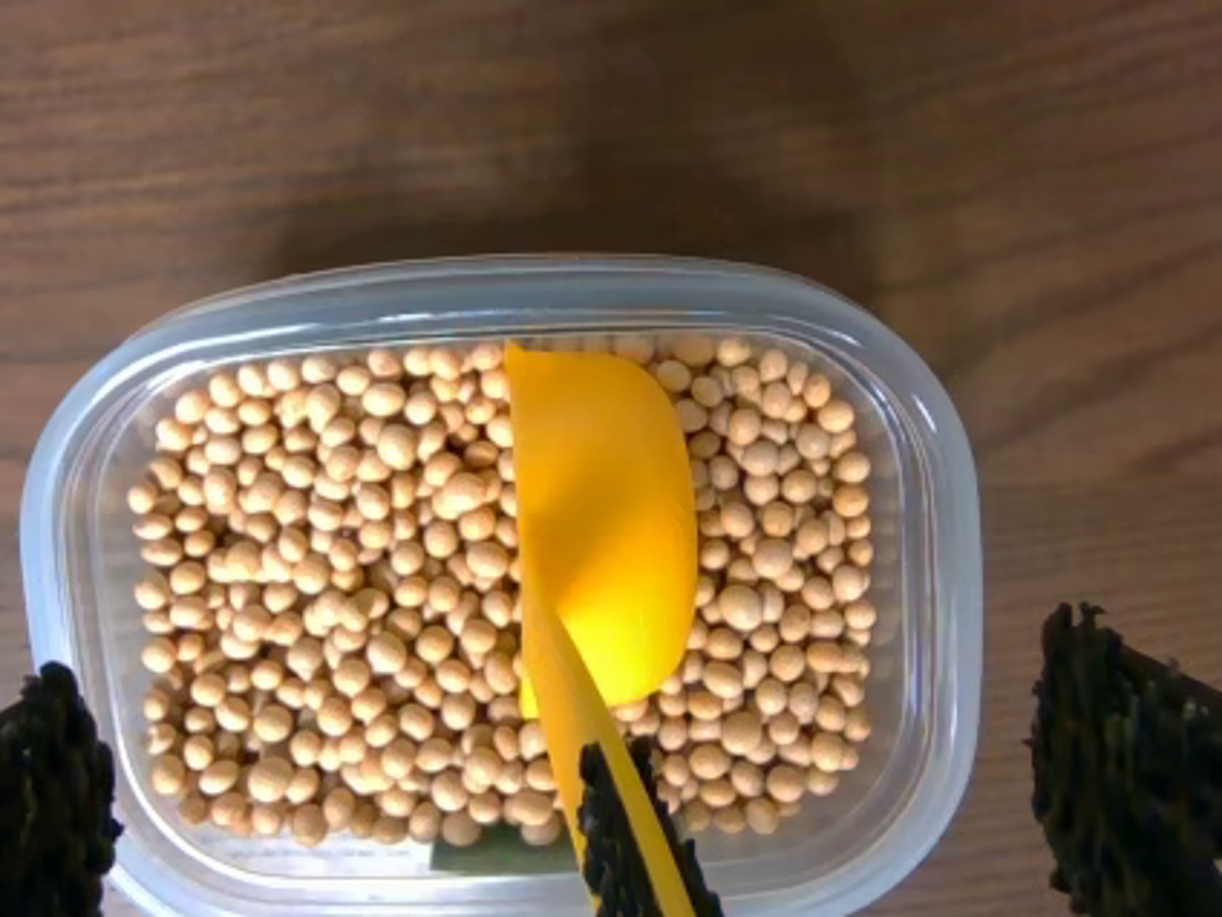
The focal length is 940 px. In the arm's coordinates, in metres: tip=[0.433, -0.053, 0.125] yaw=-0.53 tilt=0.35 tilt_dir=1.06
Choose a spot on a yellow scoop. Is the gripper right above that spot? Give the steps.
Yellow scoop: at (600, 454)
Going straight down, the gripper lands at: (542, 610)
Error right in the picture ~ 0.009 m
Error up in the picture ~ 0.023 m
Picture right, in the arm's axes = (cos(yaw), sin(yaw)) = (cos(-0.53), sin(-0.53)) = (0.863, -0.506)
Picture up, in the arm's axes = (-sin(yaw), cos(yaw)) = (0.506, 0.863)
Move = error right * picture right + error up * picture up = 0.009 * (0.863, -0.506) + 0.023 * (0.506, 0.863) = (0.019, 0.015) m
Goal = tip + move = (0.433, -0.053) + (0.019, 0.015) = (0.452, -0.038) m
Length of the move = sqrt(0.019**2 + 0.015**2) = 0.024 m
Lined up (within 0.02 m)? 0.024 >= 0.02, so no
